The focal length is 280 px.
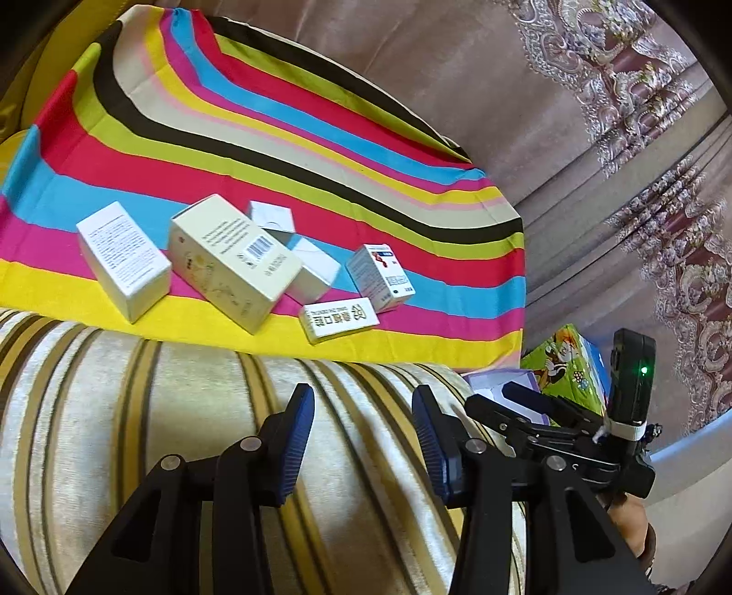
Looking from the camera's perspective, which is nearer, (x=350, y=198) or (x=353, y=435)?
(x=353, y=435)

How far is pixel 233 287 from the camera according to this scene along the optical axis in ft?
0.58

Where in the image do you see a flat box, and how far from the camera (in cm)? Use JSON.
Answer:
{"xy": [340, 319], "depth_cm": 25.3}

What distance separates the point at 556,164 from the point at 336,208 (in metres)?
0.63

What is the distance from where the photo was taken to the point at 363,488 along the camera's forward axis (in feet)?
0.38

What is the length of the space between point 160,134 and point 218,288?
0.26 metres

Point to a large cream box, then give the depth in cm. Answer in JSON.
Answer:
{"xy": [234, 268], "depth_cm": 16.9}

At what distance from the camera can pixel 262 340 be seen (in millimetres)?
214

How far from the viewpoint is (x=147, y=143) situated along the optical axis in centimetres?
21.5

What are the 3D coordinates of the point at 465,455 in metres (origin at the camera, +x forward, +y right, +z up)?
(0.073, 0.031, -0.041)

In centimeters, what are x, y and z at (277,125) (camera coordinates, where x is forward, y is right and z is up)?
(41.1, -15.3, 34.8)

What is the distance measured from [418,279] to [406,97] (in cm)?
51.1

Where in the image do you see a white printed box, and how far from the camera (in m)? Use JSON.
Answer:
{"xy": [122, 261], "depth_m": 0.131}

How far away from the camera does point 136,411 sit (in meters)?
0.09

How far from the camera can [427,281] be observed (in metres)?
0.42

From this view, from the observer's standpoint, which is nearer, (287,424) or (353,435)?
(287,424)

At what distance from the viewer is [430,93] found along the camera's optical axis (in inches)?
20.89

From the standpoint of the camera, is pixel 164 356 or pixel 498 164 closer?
pixel 164 356

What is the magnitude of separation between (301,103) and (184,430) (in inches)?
24.78

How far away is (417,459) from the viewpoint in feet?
0.48
